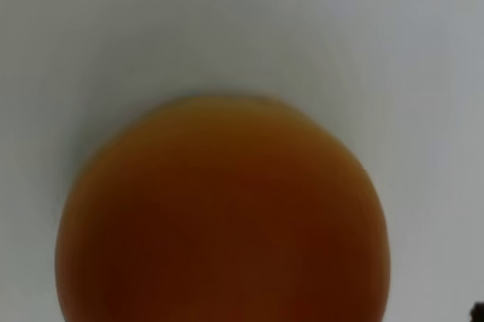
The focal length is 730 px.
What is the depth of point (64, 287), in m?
0.146
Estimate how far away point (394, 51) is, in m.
0.160
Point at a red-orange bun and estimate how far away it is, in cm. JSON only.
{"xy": [224, 260], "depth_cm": 13.2}
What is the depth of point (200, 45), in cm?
16.0
